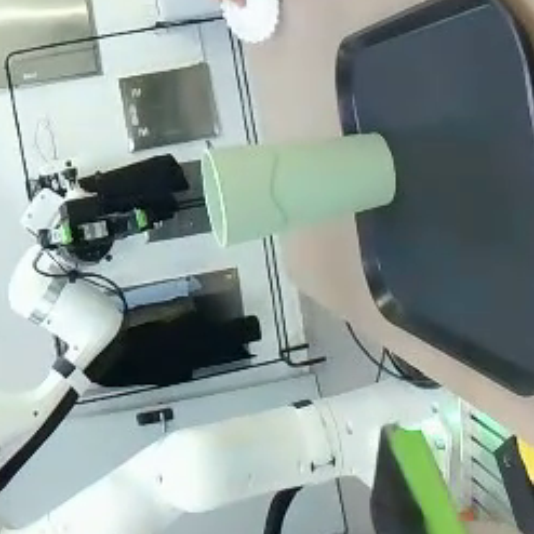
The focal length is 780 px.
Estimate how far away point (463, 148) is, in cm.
51.7
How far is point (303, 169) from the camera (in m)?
0.639
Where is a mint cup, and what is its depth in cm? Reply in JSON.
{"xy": [262, 189], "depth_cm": 63.2}
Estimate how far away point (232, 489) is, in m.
0.918
